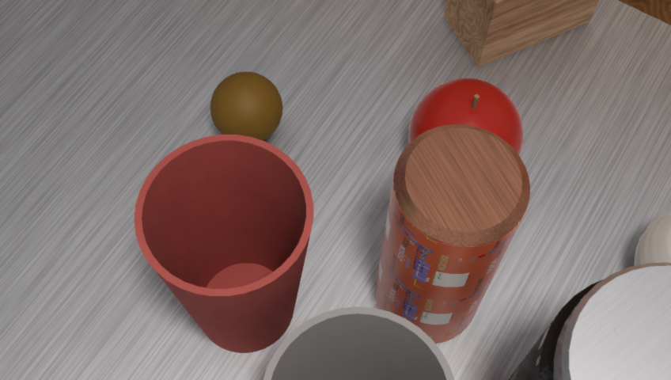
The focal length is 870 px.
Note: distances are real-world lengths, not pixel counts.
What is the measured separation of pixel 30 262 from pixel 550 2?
1.044 ft

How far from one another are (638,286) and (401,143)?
0.218m

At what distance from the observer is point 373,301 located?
45.4cm

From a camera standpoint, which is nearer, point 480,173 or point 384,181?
point 480,173

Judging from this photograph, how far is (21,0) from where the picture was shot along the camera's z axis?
21.16 inches

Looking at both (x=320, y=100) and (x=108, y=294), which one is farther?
(x=320, y=100)

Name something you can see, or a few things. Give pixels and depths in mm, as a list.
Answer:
- cup (229, 236): 432 mm

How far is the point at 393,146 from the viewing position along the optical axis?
49.6 centimetres

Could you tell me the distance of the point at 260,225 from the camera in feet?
1.380

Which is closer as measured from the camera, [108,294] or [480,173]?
[480,173]

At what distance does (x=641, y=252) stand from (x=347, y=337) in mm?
160

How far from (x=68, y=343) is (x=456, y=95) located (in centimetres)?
23.4

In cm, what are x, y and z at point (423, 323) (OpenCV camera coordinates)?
(4.2, 6.3, 41.2)

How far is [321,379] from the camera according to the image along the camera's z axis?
1.323 feet

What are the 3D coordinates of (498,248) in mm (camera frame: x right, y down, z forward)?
(64, 23, 340)

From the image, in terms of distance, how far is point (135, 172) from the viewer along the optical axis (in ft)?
1.592

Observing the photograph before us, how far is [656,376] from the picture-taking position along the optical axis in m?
0.283

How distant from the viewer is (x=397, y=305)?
409 mm
